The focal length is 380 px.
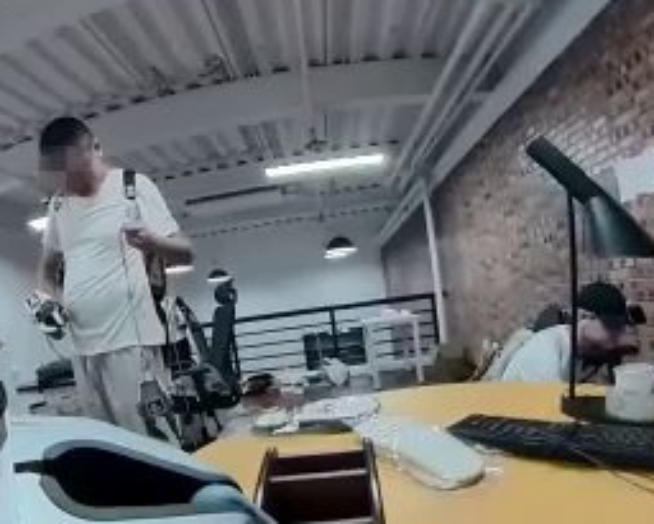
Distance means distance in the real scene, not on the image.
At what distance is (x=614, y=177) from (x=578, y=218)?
42.9 cm

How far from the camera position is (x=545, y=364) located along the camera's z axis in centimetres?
134.5

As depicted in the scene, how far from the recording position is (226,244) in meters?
5.106

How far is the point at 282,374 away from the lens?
191.90 inches

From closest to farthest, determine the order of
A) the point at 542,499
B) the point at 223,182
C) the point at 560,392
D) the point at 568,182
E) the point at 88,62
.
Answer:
the point at 542,499 < the point at 568,182 < the point at 560,392 < the point at 88,62 < the point at 223,182

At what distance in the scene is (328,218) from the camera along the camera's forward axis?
5180mm

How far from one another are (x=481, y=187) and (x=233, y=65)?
8.375 feet

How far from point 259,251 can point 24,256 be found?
126.17 inches

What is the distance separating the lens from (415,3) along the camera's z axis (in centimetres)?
263.9

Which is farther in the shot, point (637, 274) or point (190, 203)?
point (190, 203)

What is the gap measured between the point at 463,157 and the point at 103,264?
12.609 ft

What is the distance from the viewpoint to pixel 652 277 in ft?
5.431

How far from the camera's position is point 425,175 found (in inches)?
207.99

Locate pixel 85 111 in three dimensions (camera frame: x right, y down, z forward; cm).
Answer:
(-218.5, -145.6, 321.1)

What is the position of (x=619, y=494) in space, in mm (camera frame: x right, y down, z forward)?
(351, 258, 337)

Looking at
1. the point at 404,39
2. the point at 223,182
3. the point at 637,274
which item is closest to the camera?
the point at 637,274

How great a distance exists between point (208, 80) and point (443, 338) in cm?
419.9

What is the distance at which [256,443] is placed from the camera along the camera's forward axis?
70.8 centimetres

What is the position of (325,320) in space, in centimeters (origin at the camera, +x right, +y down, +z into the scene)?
(-1.6, 76.0, 497.7)

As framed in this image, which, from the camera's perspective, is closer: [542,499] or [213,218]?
[542,499]

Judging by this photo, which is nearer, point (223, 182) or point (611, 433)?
point (611, 433)

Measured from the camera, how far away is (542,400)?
0.730 meters

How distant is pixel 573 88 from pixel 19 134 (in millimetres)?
4574
